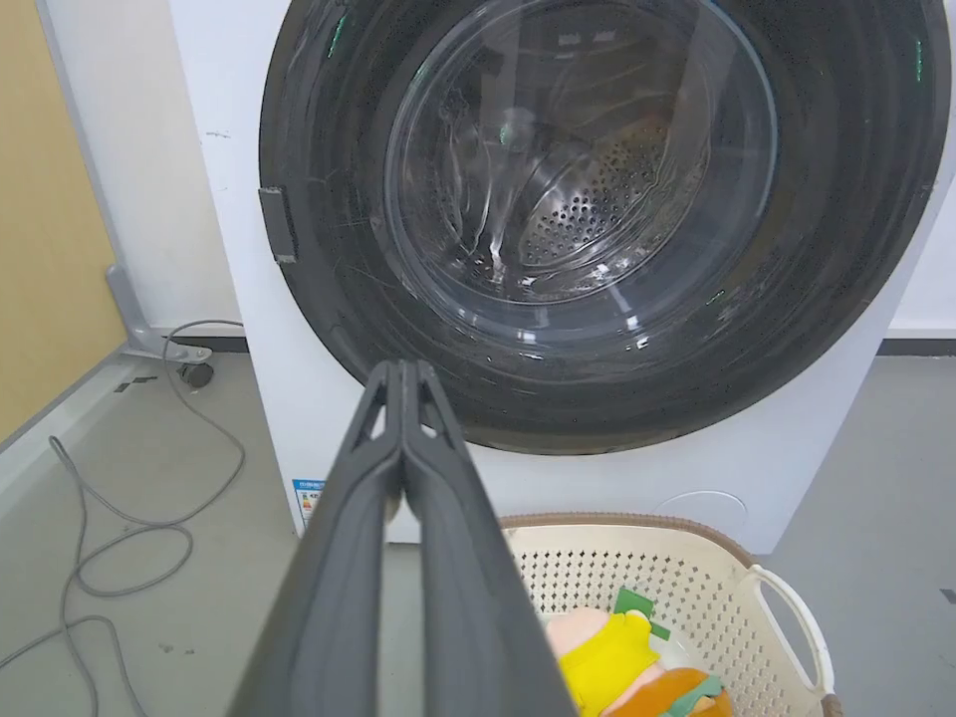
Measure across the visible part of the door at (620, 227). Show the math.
Actual size ≈ 48.5 cm
Edges: (266, 227), (915, 227)
Size in the image = 915 - 266 = 649 px
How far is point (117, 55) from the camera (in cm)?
85.0
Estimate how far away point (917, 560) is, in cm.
59.1
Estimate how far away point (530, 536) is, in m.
0.518
